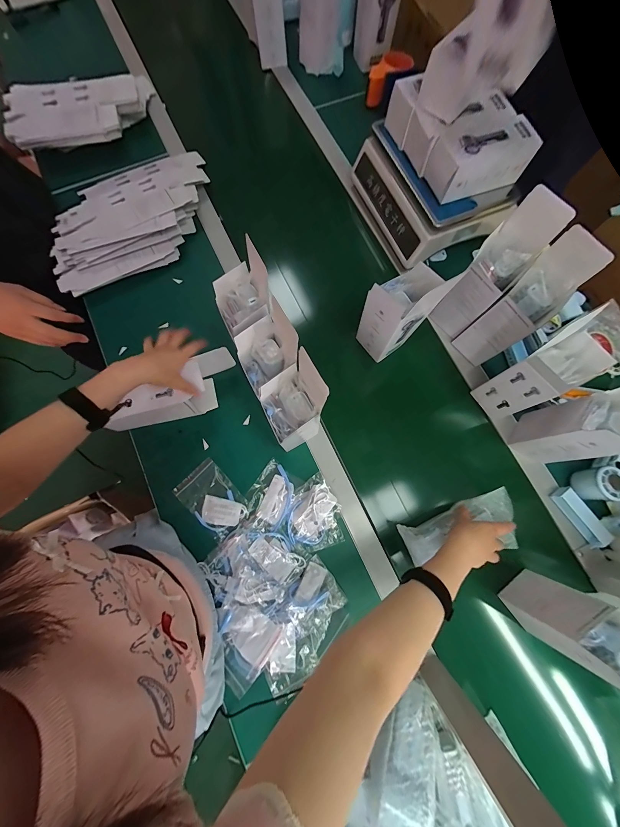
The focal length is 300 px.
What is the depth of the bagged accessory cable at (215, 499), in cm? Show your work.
Edges: (189, 474), (237, 526)
Actual span: about 12.9 cm
Span in pixels = sqrt((237 - 189)^2 + (526 - 474)^2) = 71 px
Depth = focal length * actual span / span in pixels = 300 * 12.9 / 71 = 54.5 cm
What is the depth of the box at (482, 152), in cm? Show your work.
Edges: (429, 155), (535, 155)
Actual span: about 19.1 cm
Span in pixels = 535 - 429 = 106 px
Depth = focal length * actual span / span in pixels = 300 * 19.1 / 106 = 54.1 cm
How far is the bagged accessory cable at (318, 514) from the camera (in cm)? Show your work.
Edges: (316, 474), (316, 552)
Actual span: about 13.7 cm
Span in pixels = 552 - 474 = 78 px
Depth = focal length * actual span / span in pixels = 300 * 13.7 / 78 = 52.7 cm
